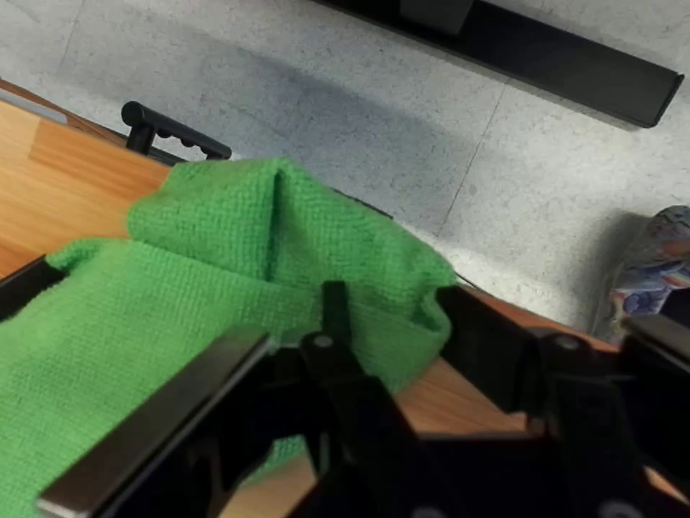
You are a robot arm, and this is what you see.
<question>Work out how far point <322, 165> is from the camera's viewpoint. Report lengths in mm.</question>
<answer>784</answer>
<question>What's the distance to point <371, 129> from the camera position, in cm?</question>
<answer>78</answer>
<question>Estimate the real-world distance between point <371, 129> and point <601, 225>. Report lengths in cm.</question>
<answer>35</answer>
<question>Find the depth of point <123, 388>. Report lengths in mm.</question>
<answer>162</answer>
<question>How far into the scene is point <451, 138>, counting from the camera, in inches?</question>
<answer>30</answer>
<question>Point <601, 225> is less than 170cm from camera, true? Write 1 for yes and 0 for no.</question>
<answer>1</answer>
